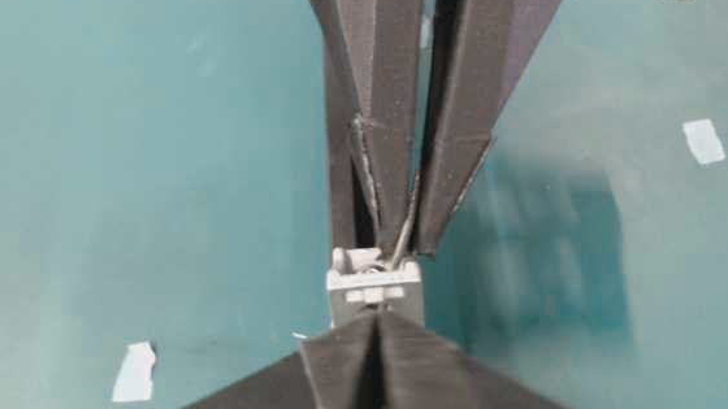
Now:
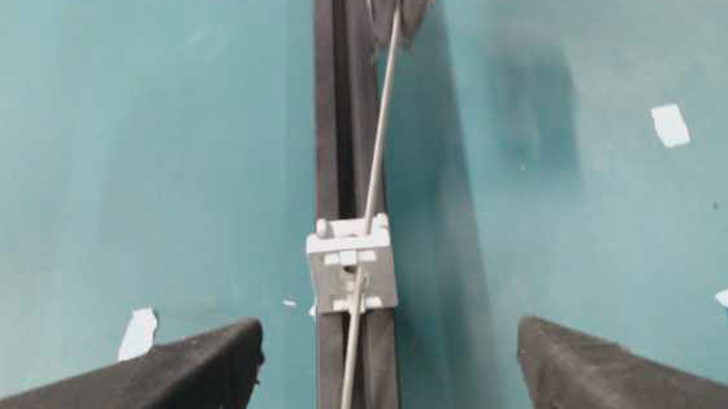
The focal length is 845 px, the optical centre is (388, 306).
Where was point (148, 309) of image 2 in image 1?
[145, 343]
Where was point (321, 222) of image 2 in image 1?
[338, 252]
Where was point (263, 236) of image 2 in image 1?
[269, 262]
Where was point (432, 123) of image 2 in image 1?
hidden
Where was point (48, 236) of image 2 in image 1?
[35, 262]
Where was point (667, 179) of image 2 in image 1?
[704, 200]
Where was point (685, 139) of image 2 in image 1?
[720, 157]
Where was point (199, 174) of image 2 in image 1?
[199, 194]
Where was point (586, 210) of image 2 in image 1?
[618, 234]
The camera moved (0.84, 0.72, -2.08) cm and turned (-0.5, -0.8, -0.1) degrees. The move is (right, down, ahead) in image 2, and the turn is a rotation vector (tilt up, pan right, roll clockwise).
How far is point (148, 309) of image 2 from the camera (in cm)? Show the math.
Match in image 1: (145, 343)
Lens distortion: small
Without the rotation = (145, 343) rotated by (0.5, 0.8, 0.1) degrees = (158, 335)
Disparity in y = 335 - 309 = 26 px
Pixels from centre = 335 - 306 = 29 px
Depth = (focal length * move down - pixels from centre * move ahead) / disparity = (845 * 0.72 - 29 * (-2.08)) / 26 = (608.4 - (-60.32)) / 26 = 668.72 / 26 = 25.7 cm
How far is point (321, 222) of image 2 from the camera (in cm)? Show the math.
Match in image 1: (338, 252)
Lens distortion: small
Without the rotation = (338, 252) rotated by (0.5, 0.8, 0.1) degrees = (350, 245)
Disparity in x = 350 - 321 = 29 px
Pixels from centre = 350 - 388 = -38 px
Depth = (focal length * move right - pixels from centre * move ahead) / disparity = (845 * 0.84 - (-38) * (-2.08)) / 29 = (709.8 - 79.04) / 29 = 630.76 / 29 = 21.8 cm
